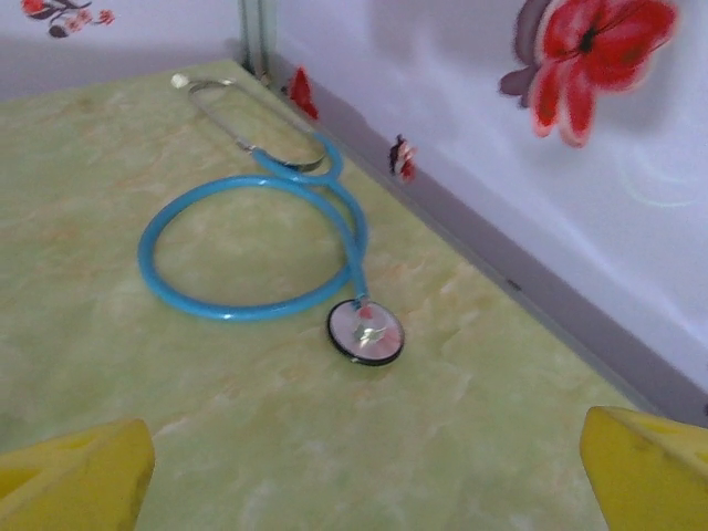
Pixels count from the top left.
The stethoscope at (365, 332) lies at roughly 9.3 inches from the camera.
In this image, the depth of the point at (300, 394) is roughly 8.8 inches.
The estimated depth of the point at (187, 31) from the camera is 18.2 inches.
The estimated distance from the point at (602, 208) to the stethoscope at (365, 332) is 6.8 inches.
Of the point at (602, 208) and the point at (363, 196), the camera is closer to the point at (602, 208).
